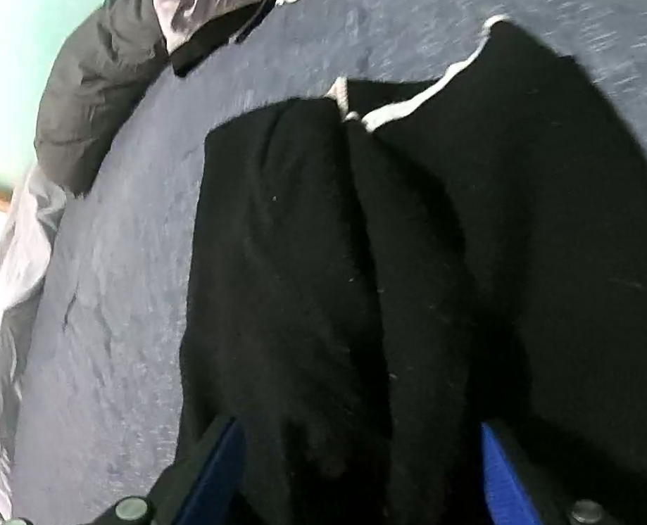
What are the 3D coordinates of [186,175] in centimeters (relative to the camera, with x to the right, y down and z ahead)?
(-14.6, -9.5, 44.2)

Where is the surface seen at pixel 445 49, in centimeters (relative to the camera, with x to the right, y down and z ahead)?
(7.0, -13.0, 23.2)

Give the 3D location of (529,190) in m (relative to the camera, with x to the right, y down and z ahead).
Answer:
(0.074, -0.028, 0.145)

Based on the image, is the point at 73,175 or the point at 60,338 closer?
the point at 60,338

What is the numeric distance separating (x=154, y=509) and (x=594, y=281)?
13.8 centimetres

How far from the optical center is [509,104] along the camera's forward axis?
0.525 feet

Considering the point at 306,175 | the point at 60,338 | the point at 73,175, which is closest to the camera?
the point at 306,175

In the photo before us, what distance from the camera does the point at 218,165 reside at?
0.858 feet

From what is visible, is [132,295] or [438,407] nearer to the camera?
[438,407]

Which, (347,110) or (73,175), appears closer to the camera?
(347,110)

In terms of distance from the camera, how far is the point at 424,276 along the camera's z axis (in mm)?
137

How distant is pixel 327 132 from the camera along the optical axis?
206 millimetres

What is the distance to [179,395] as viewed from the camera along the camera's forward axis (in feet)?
1.011

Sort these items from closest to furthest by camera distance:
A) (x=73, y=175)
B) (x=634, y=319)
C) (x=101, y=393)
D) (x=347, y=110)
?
(x=634, y=319) → (x=347, y=110) → (x=101, y=393) → (x=73, y=175)

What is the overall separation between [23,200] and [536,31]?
4.934 feet

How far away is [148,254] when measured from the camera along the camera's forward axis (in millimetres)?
452

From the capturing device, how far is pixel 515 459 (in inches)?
3.26

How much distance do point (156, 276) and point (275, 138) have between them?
247 millimetres

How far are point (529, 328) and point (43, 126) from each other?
1040 mm

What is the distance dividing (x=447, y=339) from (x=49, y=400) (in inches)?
30.55

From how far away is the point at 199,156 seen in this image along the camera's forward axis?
0.435 meters

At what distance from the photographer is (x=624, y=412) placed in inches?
3.96

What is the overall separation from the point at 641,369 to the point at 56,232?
131.7cm
